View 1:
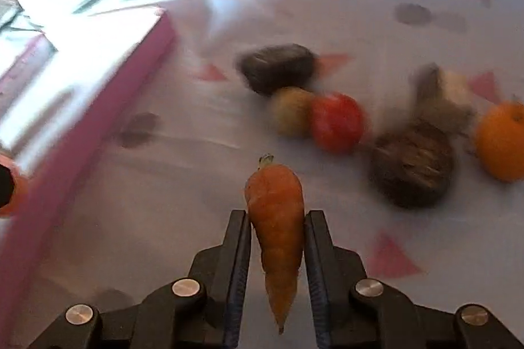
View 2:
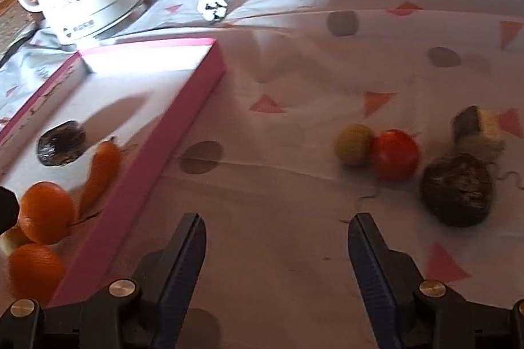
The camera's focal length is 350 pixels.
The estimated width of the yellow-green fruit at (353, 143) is 2.1 centimeters.
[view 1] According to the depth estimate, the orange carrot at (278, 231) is 11.4 centimeters from the camera.
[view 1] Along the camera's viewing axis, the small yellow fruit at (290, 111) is 18.0 centimeters out.
